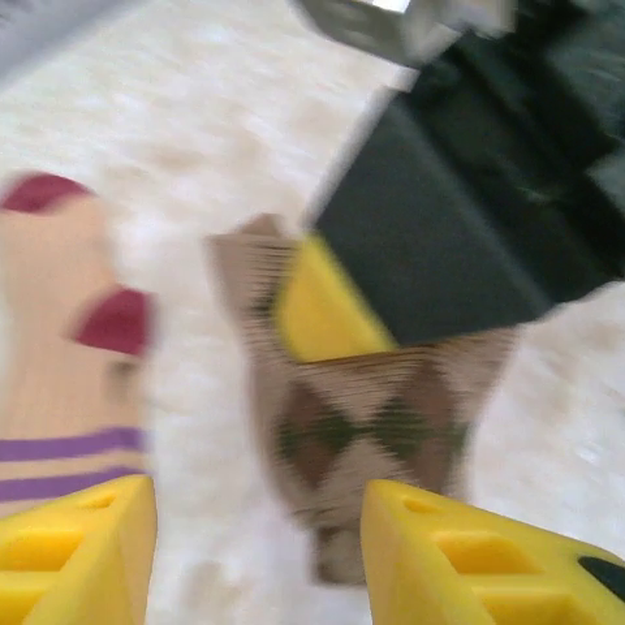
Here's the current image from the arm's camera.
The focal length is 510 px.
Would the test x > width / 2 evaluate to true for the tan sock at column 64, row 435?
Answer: no
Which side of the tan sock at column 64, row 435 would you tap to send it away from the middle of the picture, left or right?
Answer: right
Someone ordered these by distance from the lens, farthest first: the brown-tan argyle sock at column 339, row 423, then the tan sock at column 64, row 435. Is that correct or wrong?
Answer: wrong
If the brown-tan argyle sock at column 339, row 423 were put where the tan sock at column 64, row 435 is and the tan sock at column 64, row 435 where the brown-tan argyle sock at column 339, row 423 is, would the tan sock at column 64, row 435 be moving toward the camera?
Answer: yes
